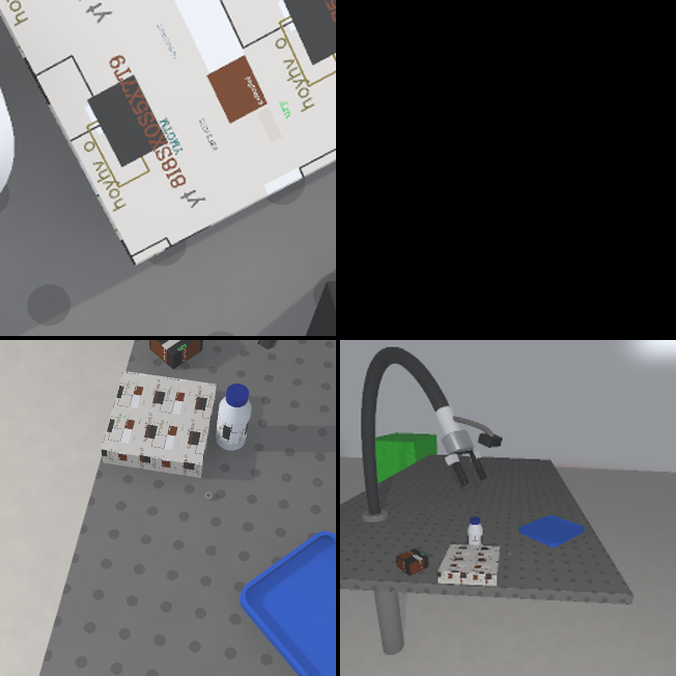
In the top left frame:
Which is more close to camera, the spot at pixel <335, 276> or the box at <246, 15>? The box at <246, 15> sits closer.
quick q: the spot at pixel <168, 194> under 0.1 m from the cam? No.
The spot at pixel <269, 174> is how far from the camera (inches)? The camera is 12.0 in from the spot at pixel <269, 174>.
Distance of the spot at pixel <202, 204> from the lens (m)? About 0.303 m.
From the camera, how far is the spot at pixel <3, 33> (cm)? The depth is 31.4 cm.
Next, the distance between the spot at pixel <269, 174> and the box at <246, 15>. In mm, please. Somewhere around 47 mm.
